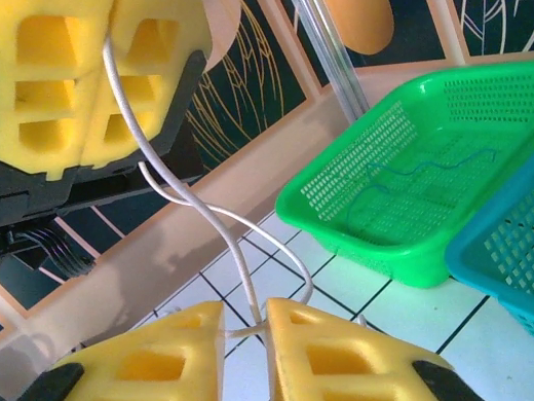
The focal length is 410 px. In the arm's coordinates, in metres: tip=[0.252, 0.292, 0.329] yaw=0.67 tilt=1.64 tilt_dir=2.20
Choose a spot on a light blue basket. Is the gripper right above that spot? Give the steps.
Light blue basket: pixel (507, 253)
Spot straight below the gripper: (243, 320)
Error right in the image: about 0.147 m
Error up in the image: about 0.234 m
Image right, in the arm's axes = (cos(yaw), sin(yaw)) = (cos(0.67), sin(0.67)) = (0.784, 0.621)
Image up, in the arm's axes = (-sin(yaw), cos(yaw)) = (-0.621, 0.784)
Move = error right * image right + error up * image up = 0.147 * (0.784, 0.621) + 0.234 * (-0.621, 0.784) = (-0.030, 0.275) m
New position = tip + move = (0.252, 0.292) + (-0.030, 0.275) = (0.222, 0.567) m
Length of the move = sqrt((-0.030)^2 + 0.275^2) = 0.277 m
Lined up (within 0.02 m)? 0.277 >= 0.02, so no
